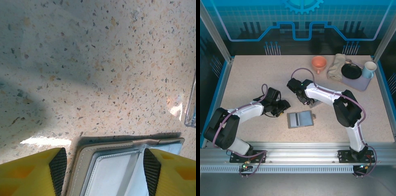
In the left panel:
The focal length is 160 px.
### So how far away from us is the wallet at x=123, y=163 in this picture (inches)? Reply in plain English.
The wallet at x=123, y=163 has a depth from the camera of 5.7 inches.

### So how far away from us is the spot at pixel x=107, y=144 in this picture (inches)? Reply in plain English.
The spot at pixel x=107, y=144 has a depth from the camera of 5.3 inches.

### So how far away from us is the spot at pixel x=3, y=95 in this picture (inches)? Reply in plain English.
The spot at pixel x=3, y=95 has a depth from the camera of 3.4 inches.

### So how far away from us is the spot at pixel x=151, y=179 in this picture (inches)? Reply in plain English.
The spot at pixel x=151, y=179 has a depth from the camera of 3.1 inches.

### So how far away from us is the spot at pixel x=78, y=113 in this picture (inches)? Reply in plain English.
The spot at pixel x=78, y=113 has a depth from the camera of 4.5 inches.

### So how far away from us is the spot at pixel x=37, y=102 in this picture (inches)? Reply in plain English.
The spot at pixel x=37, y=102 has a depth from the camera of 3.8 inches.

